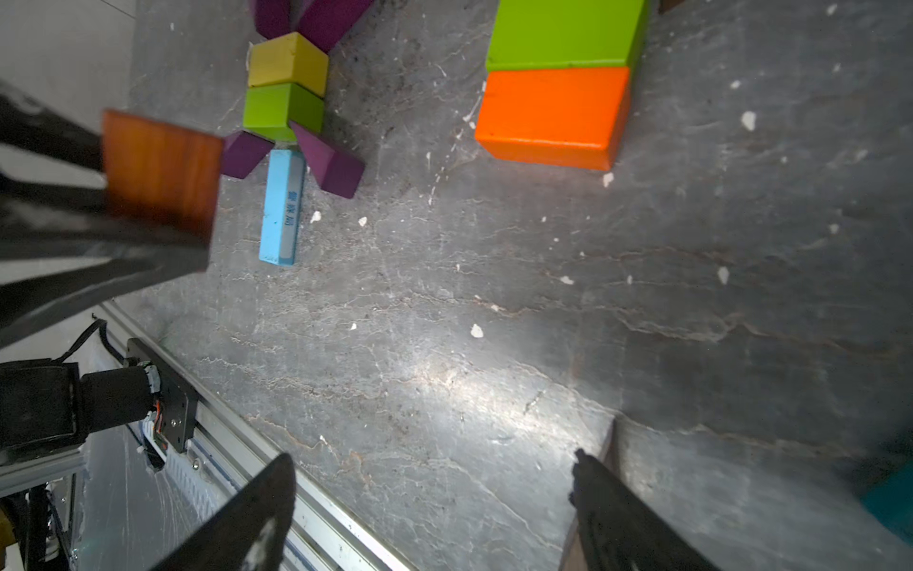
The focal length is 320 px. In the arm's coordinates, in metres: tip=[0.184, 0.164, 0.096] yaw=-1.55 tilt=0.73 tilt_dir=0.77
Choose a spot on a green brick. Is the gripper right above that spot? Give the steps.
Green brick: pixel (280, 103)
Going straight down, the gripper lands at: (527, 396)
Error right in the picture ≈ -0.167 m
Error up in the picture ≈ 0.180 m
Picture right, in the arm's axes = (cos(yaw), sin(yaw)) = (cos(-1.55), sin(-1.55)) = (0.021, -1.000)
Picture up, in the arm's axes = (-sin(yaw), cos(yaw)) = (1.000, 0.021)
Move = error right * picture right + error up * picture up = -0.167 * (0.021, -1.000) + 0.180 * (1.000, 0.021) = (0.176, 0.171) m
New position = tip + move = (0.184, 0.164) + (0.176, 0.171) = (0.360, 0.335) m
Distance to move = sqrt(0.176^2 + 0.171^2) = 0.245 m
Lined up (within 0.02 m)? 0.245 >= 0.02, so no
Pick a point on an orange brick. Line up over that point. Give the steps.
Orange brick: pixel (553, 115)
Going straight down, the gripper lands at: (527, 396)
Error right in the picture ≈ 0.021 m
Error up in the picture ≈ 0.119 m
Picture right, in the arm's axes = (cos(yaw), sin(yaw)) = (cos(-1.55), sin(-1.55)) = (0.021, -1.000)
Picture up, in the arm's axes = (-sin(yaw), cos(yaw)) = (1.000, 0.021)
Move = error right * picture right + error up * picture up = 0.021 * (0.021, -1.000) + 0.119 * (1.000, 0.021) = (0.119, -0.019) m
New position = tip + move = (0.184, 0.164) + (0.119, -0.019) = (0.303, 0.145) m
Distance to move = sqrt(0.119^2 + (-0.019)^2) = 0.121 m
Lined up already (within 0.02 m)? 0.121 >= 0.02, so no
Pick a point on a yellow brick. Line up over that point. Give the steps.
Yellow brick: pixel (286, 60)
Going straight down, the gripper lands at: (527, 396)
Error right in the picture ≈ -0.159 m
Error up in the picture ≈ 0.205 m
Picture right, in the arm's axes = (cos(yaw), sin(yaw)) = (cos(-1.55), sin(-1.55)) = (0.021, -1.000)
Picture up, in the arm's axes = (-sin(yaw), cos(yaw)) = (1.000, 0.021)
Move = error right * picture right + error up * picture up = -0.159 * (0.021, -1.000) + 0.205 * (1.000, 0.021) = (0.202, 0.163) m
New position = tip + move = (0.184, 0.164) + (0.202, 0.163) = (0.386, 0.327) m
Distance to move = sqrt(0.202^2 + 0.163^2) = 0.260 m
Lined up already (within 0.02 m)? 0.260 >= 0.02, so no
